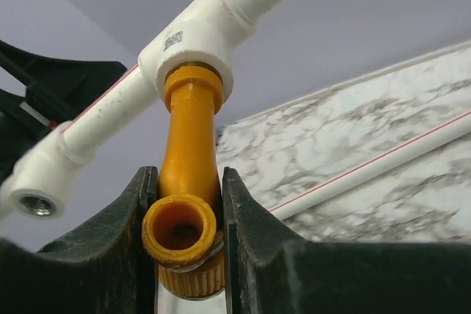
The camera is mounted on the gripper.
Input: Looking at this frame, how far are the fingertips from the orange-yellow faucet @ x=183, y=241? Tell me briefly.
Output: From the fingertips, the distance to the orange-yellow faucet @ x=183, y=241 comes to 4.2 cm.
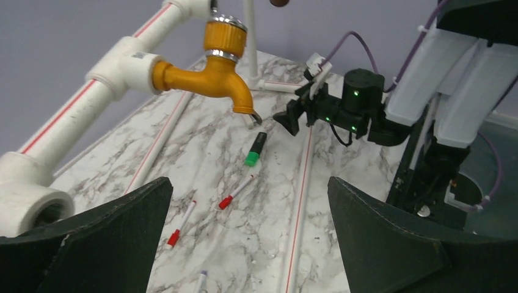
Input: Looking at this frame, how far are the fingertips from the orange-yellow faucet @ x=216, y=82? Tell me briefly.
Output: From the fingertips, the distance to the orange-yellow faucet @ x=216, y=82 comes to 12.2 cm.
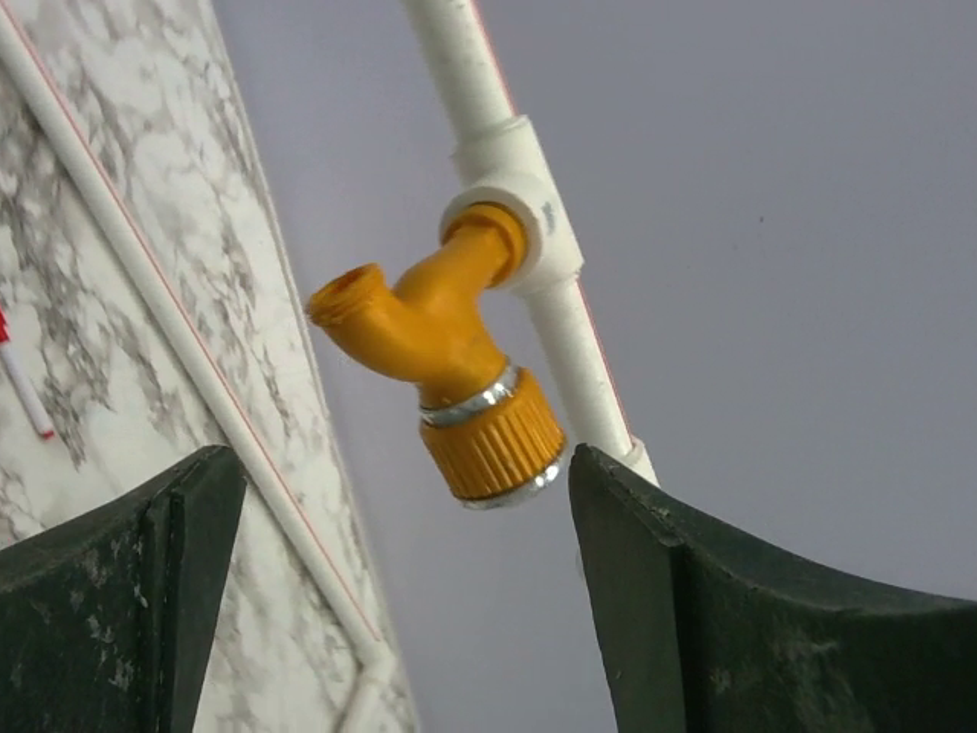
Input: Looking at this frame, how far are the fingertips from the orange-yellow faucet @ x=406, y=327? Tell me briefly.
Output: From the fingertips, the distance to the orange-yellow faucet @ x=406, y=327 comes to 3.3 cm.
